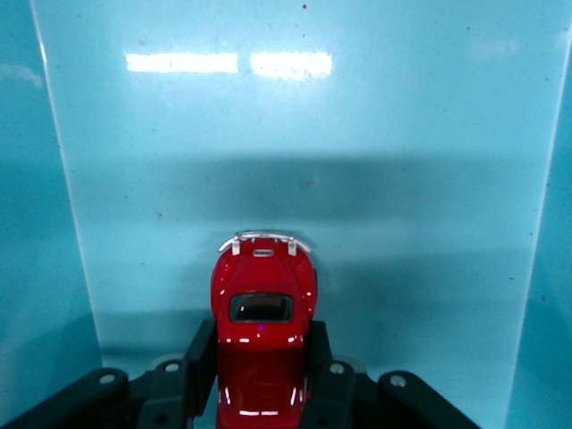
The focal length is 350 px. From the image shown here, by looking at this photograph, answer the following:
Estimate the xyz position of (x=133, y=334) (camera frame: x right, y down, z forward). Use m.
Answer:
(-0.080, 0.061, 0.177)

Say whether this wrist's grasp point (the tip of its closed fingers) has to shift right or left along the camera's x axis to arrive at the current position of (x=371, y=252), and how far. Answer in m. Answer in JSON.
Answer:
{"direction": "right", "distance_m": 0.051}

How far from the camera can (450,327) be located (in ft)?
0.589

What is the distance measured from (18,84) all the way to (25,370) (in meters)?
0.110

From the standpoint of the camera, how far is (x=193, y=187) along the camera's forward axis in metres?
0.158

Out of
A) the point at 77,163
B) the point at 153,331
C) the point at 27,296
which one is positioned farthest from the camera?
the point at 153,331

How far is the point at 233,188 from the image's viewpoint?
0.158m

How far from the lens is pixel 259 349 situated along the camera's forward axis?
0.440ft

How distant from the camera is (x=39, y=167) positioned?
0.141m

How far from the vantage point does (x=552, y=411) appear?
16.2 centimetres

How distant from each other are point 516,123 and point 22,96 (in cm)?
20.6

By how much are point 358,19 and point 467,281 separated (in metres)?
0.134

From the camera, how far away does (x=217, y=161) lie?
155 millimetres

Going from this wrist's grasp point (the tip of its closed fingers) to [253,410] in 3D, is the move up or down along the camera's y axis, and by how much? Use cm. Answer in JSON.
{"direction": "down", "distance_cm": 1.9}

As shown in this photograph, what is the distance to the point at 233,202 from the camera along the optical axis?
160mm

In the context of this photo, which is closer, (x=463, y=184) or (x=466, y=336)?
(x=463, y=184)

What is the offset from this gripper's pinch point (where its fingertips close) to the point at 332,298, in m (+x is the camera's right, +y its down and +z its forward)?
(0.033, -0.018, 0.010)

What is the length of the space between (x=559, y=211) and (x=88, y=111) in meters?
0.214

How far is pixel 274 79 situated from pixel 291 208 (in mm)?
57

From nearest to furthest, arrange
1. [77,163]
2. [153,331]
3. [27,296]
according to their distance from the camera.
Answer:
[27,296] → [77,163] → [153,331]

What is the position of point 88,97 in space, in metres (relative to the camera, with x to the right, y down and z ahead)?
(-0.086, -0.051, 0.147)

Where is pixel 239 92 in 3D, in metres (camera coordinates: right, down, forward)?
(-0.021, -0.053, 0.148)

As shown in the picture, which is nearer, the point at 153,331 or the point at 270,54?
the point at 270,54

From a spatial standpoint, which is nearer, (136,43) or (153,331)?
(136,43)

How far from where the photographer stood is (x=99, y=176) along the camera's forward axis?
156mm

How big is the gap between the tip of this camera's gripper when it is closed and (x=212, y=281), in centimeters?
4.0

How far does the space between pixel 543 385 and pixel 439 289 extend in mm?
65
